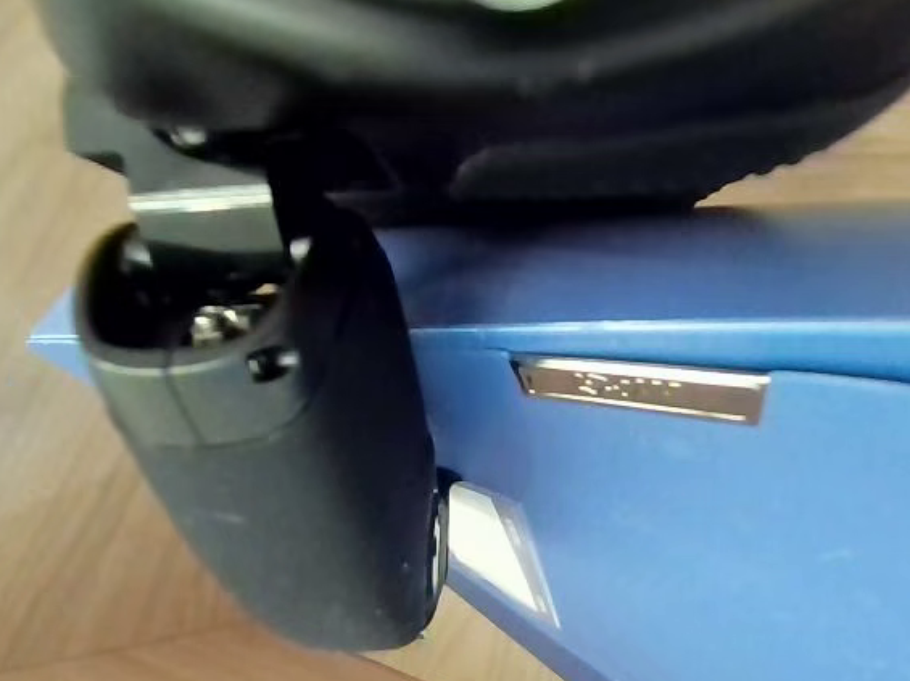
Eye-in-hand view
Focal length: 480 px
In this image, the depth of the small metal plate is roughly 6.4 cm.
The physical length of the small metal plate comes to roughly 3.2 cm.
